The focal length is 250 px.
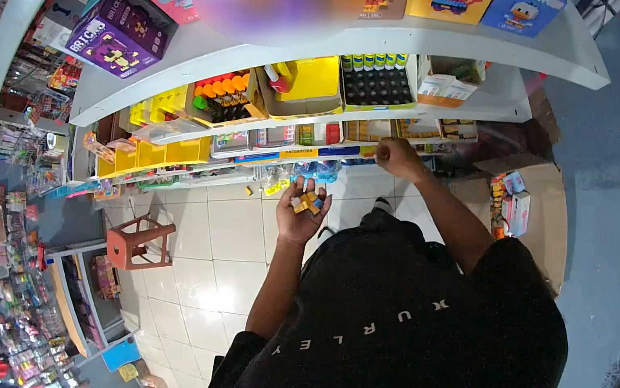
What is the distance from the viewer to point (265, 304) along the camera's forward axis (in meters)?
0.452

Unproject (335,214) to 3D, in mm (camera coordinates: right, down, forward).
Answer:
(149, 123, 1461)

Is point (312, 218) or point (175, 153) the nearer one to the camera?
point (312, 218)

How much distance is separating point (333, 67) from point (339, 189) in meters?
1.038

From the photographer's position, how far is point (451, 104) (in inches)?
15.61

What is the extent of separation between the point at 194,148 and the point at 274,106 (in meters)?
0.557

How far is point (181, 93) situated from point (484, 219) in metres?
0.766

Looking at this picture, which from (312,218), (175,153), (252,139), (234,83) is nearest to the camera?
(234,83)

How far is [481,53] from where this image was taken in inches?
7.54

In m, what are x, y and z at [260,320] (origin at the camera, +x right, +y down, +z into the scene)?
(-0.100, 0.246, 0.435)

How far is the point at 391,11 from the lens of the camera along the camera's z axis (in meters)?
0.173

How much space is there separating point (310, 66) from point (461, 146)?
80.5cm

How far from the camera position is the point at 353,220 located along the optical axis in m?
1.448

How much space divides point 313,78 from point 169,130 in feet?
1.129

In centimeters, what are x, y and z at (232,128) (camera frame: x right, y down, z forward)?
(-15.8, -13.1, 47.2)

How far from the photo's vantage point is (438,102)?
0.394 m

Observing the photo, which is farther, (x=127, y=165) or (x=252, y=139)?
(x=127, y=165)

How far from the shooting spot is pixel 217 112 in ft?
1.513

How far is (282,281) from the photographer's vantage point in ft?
1.537

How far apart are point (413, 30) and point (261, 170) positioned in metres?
1.203

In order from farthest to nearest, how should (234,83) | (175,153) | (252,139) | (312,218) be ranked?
(175,153), (252,139), (312,218), (234,83)

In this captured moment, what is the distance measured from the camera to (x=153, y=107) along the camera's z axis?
0.412 metres
